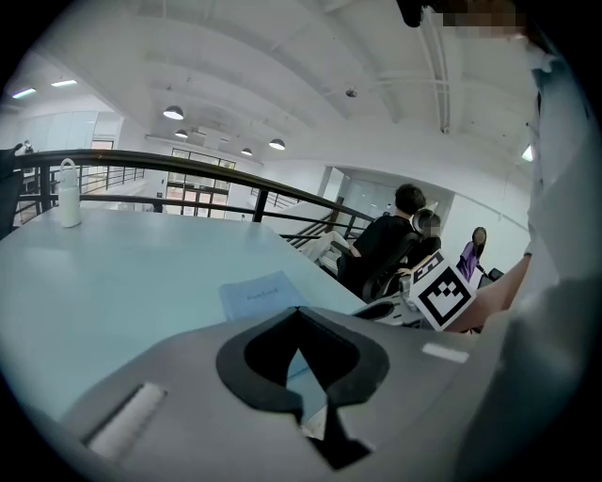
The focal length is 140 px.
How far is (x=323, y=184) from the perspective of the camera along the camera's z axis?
457.1cm

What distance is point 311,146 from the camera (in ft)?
14.77

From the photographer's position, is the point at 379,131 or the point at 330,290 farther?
the point at 379,131

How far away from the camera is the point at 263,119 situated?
13.641 ft

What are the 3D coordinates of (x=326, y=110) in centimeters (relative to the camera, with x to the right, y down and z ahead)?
(85.3, -373.9, 329.2)

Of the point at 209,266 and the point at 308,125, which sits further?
the point at 308,125

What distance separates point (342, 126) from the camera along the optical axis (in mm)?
3623

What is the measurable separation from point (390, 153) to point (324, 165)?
2.08 meters

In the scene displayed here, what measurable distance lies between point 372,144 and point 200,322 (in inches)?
179.24

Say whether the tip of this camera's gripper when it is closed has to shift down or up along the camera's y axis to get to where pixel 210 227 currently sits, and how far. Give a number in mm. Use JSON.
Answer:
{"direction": "up", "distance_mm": 98}

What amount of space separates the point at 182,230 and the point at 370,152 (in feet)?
14.22

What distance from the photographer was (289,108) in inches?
138.89

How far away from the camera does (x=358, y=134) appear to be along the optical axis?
3.36m

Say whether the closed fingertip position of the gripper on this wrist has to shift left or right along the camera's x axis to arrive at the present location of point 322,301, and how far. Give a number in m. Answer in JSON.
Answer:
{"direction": "right", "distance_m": 0.055}

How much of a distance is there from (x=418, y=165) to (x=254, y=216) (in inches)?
149.27

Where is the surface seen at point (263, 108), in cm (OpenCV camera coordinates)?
(-110.9, -422.3, 361.5)

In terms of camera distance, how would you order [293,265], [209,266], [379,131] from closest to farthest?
[209,266] < [293,265] < [379,131]

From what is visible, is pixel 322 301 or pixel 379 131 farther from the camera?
pixel 379 131

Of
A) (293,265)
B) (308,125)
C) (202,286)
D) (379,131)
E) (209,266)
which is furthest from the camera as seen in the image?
(308,125)

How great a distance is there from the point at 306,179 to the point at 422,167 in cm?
362.1

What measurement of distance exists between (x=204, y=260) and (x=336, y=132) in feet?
16.65

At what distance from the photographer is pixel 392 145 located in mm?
2821

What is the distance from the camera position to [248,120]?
422.8 cm

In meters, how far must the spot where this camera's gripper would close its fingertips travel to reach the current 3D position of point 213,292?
0.24

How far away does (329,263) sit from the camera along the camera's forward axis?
132.2cm

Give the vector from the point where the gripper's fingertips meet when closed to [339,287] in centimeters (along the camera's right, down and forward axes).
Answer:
(12.5, 10.8, 32.2)

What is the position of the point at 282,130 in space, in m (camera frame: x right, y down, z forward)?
(-0.587, -4.168, 4.713)
